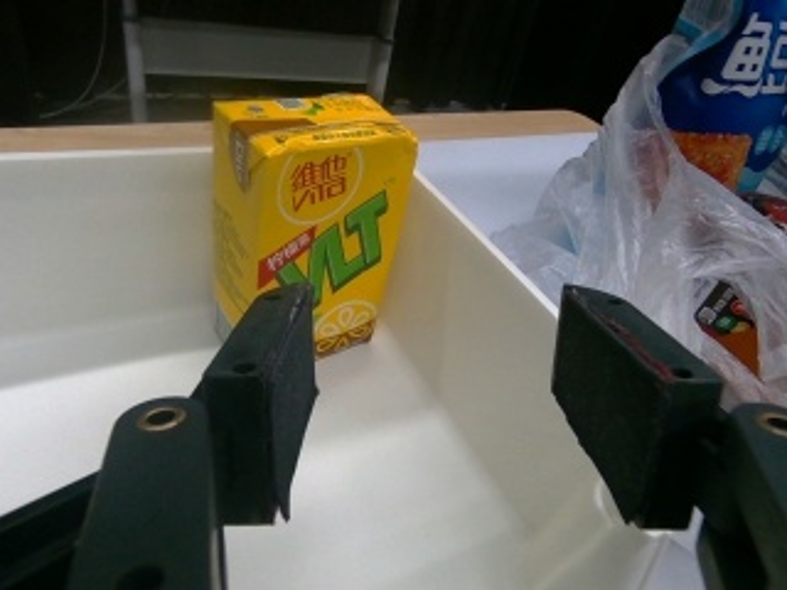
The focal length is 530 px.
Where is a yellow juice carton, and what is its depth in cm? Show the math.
Pixel: (313, 210)
Edges: (215, 226), (402, 226)
Size in the image = 402 - 215 = 187 px
True size: about 7.2 cm
Distance = focal length * true size / size in the image = 530 * 7.2 / 187 = 20.4 cm
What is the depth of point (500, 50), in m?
2.299
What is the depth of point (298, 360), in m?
0.087
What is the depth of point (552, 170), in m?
0.475
